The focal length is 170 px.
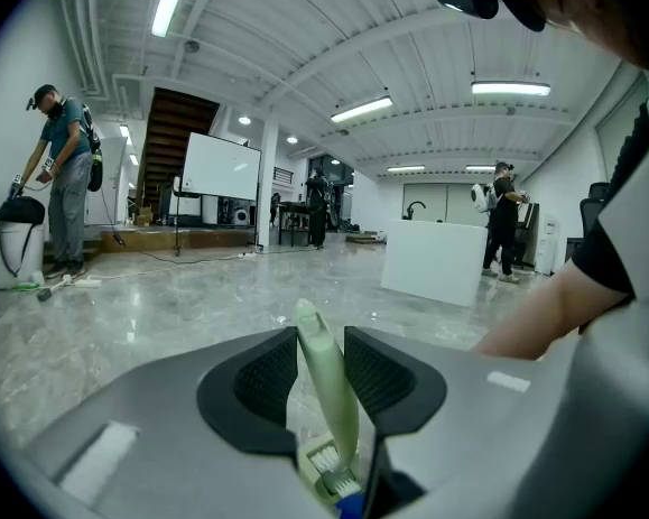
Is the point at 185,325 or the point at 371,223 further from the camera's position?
the point at 371,223

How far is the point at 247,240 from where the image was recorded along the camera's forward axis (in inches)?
111.83

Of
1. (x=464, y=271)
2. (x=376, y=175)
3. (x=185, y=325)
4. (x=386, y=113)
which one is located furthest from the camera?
(x=376, y=175)

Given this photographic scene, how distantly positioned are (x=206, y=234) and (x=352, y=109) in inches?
124.12

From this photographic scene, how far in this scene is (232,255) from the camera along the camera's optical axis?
203.1 cm

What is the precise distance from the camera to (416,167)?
4261mm

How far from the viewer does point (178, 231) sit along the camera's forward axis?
1.996m

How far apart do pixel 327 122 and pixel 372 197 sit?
3766 millimetres

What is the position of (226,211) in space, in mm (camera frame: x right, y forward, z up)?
(-2247, 3452, 1093)

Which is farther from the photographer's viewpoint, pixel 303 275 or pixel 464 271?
pixel 303 275

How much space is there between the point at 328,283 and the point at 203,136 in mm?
2555

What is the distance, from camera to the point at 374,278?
1.576 m

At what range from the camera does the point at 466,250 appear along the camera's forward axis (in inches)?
37.31

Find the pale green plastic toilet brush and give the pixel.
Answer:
(328, 398)

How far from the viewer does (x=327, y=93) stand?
2.135 metres

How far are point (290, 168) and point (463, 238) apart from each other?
9138 mm

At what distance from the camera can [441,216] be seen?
5177mm

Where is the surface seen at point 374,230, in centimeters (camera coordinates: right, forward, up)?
(202.1, 653.2, 115.4)
